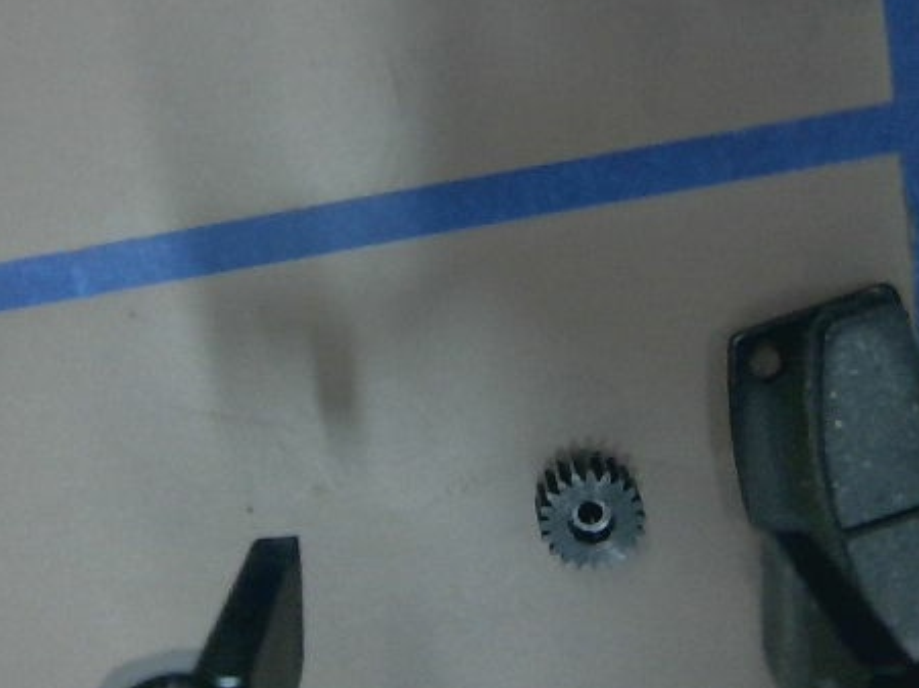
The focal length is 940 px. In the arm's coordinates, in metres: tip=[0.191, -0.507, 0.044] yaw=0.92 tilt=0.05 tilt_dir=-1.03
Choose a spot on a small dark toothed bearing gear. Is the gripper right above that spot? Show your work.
Small dark toothed bearing gear: pixel (587, 495)
Spot straight below the gripper: (516, 473)
Offset right in the image ≈ 0.015 m
Offset up in the image ≈ -0.003 m
Image right, in the arm's axes = (cos(yaw), sin(yaw)) = (cos(0.92), sin(0.92)) = (0.606, 0.796)
Image up, in the arm's axes = (-sin(yaw), cos(yaw)) = (-0.796, 0.606)
Move = offset right × image right + offset up × image up = 0.015 × (0.606, 0.796) + (-0.003) × (-0.796, 0.606) = (0.011, 0.010) m
New position = tip + move = (0.191, -0.507) + (0.011, 0.010) = (0.202, -0.497) m
Distance to move = √(0.011² + 0.010²) = 0.015 m
Lined up (within 0.02 m)? 0.015 < 0.02, so yes
